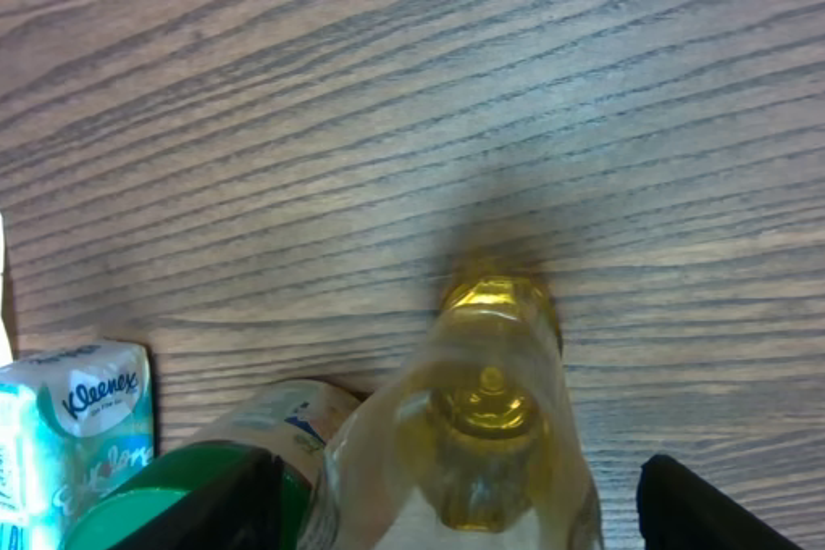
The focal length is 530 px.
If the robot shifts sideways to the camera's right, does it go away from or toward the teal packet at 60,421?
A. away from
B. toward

A.

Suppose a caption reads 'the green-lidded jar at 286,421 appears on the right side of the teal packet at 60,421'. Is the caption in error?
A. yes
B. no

B.

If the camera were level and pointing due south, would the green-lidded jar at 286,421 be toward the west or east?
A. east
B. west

A.

